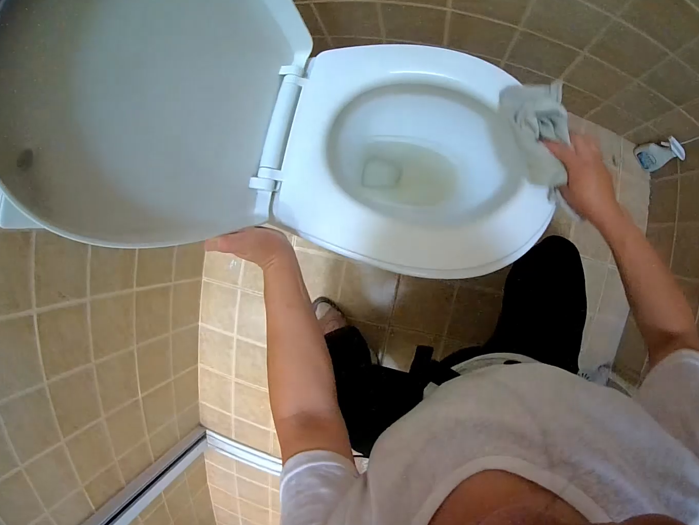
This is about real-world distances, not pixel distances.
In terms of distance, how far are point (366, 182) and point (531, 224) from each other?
1.236 feet

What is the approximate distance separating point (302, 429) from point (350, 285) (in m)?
0.531

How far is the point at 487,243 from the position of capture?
431mm

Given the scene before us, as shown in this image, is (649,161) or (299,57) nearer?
(299,57)

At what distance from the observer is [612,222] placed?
0.955 ft

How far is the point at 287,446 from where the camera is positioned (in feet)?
1.049

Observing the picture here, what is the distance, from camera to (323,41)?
683 millimetres

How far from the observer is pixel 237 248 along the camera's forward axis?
350 mm

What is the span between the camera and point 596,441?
6.05 inches

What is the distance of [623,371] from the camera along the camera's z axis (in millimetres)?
653

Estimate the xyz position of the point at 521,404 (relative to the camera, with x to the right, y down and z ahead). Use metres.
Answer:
(0.160, 0.134, 0.242)

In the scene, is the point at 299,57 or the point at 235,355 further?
the point at 235,355

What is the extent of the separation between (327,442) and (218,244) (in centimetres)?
25.7

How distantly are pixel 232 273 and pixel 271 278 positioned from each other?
59.0 centimetres

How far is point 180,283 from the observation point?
82.0 cm

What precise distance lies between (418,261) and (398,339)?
42.8 cm

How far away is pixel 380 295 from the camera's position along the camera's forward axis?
0.818 metres

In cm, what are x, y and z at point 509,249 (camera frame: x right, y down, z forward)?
(22.7, -2.1, 40.8)

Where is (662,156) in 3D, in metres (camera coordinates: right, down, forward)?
(0.879, -0.330, 0.520)

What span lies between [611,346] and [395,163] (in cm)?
83.9
